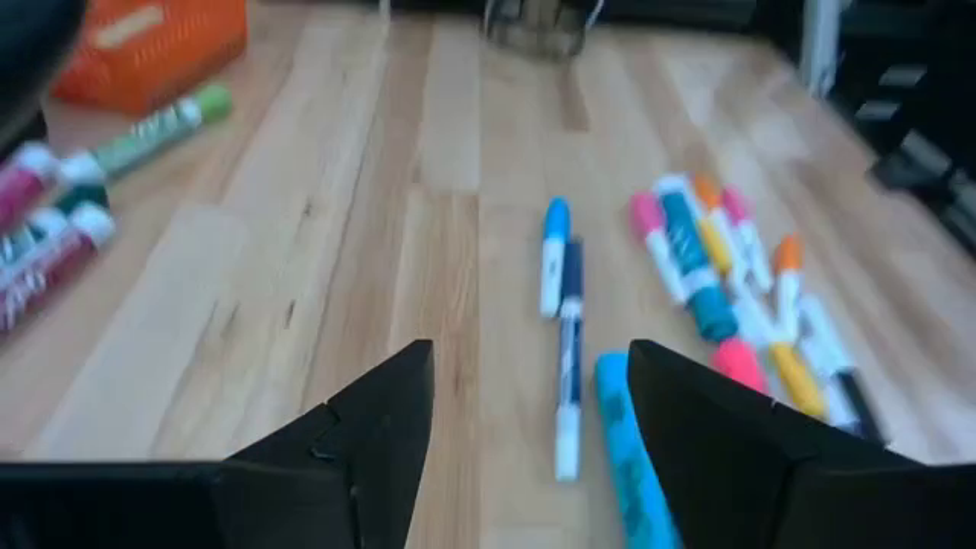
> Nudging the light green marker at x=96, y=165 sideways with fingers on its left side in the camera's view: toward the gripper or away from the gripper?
Toward the gripper.
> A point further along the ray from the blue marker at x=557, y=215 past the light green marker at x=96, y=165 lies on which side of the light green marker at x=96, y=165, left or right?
Left.
